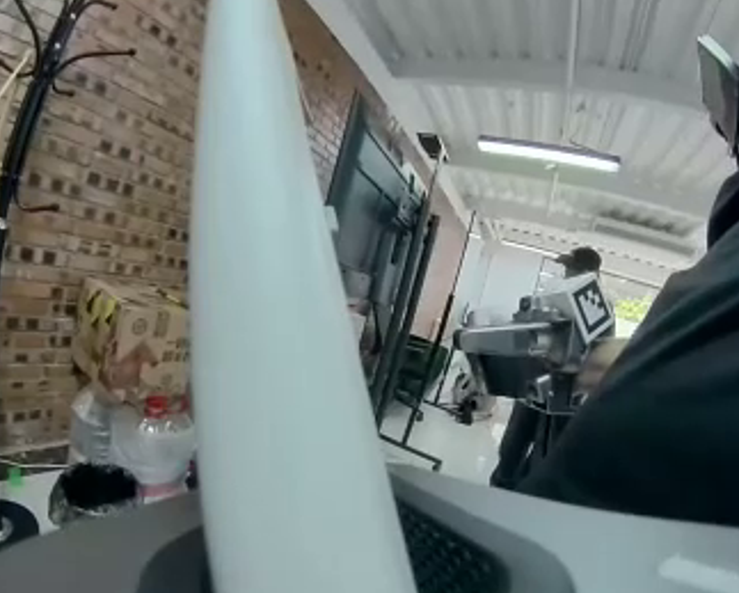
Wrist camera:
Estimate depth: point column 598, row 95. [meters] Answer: 2.036 meters
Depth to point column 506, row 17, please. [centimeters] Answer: 186.3 centimeters
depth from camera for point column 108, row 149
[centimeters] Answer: 97.6 centimeters
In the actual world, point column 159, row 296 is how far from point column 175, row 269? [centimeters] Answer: 29.1 centimeters
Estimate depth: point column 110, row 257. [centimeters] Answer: 109.1 centimeters
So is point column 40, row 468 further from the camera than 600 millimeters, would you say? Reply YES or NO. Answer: YES
